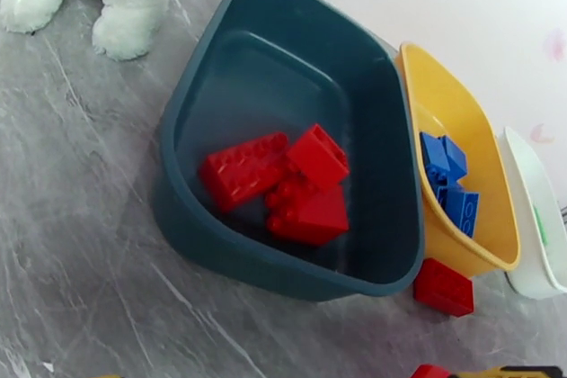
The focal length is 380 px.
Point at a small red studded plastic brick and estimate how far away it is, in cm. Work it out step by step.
Position in the image: (314, 156)
Opposite edges: (299, 139), (339, 182)
Size in the image = sqrt((339 - 299)**2 + (182 - 139)**2) = 59 px
Real size ~ 3.3 cm
Distance from the camera = focal length * real size / size in the image = 380 * 3.3 / 59 = 21.3 cm
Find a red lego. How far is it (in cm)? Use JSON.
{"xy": [441, 288], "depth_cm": 28.7}
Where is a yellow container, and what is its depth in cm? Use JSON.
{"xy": [444, 108], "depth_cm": 42.4}
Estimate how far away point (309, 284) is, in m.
0.182
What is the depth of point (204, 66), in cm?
25.8
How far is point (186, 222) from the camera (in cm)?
16.3
